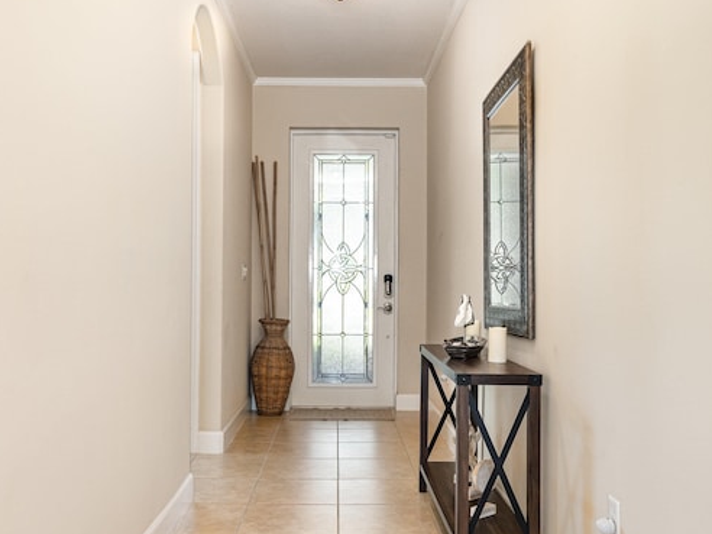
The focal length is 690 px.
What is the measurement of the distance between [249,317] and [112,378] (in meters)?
3.31

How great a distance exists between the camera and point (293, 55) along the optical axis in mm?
5047

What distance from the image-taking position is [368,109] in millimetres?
5662

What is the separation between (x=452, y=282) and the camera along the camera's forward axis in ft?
14.2

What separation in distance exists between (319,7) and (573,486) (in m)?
3.15

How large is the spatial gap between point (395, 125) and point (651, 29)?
13.5 feet

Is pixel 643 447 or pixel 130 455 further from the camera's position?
pixel 130 455

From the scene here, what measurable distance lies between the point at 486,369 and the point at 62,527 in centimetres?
147

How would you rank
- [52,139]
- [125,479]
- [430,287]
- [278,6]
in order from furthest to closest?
[430,287] > [278,6] > [125,479] > [52,139]

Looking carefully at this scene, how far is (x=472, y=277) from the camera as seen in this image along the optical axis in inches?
145

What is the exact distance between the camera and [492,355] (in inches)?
107

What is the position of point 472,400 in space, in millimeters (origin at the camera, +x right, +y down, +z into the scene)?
(413, 473, 2464)

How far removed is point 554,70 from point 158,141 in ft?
4.75

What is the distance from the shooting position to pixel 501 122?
9.81ft

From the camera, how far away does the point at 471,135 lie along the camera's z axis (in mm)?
3742

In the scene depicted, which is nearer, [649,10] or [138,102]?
[649,10]

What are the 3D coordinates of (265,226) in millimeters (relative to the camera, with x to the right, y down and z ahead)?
(-719, -322, 5495)

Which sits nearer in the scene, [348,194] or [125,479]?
[125,479]

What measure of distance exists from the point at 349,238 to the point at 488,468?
128 inches

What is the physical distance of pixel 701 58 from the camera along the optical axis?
1.41 meters

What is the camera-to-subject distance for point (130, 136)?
88.8 inches

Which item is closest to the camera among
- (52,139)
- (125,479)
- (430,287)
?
(52,139)

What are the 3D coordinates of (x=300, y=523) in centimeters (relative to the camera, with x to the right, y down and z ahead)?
(-24, 109, 291)
